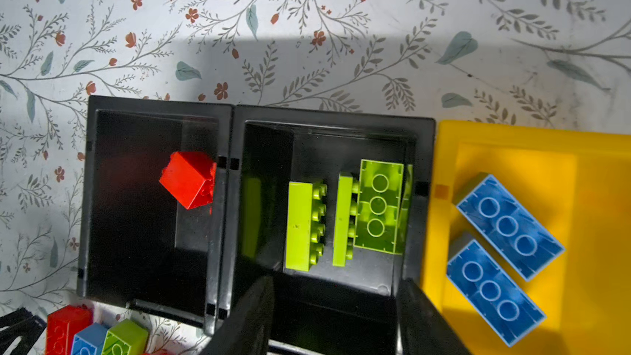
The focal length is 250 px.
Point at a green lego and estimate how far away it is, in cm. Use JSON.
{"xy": [302, 251], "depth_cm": 19.2}
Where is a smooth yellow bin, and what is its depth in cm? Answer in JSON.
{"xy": [613, 191], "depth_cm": 15.0}
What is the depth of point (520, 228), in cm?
17.3
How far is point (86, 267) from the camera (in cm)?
17.9
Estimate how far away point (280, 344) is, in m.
0.184
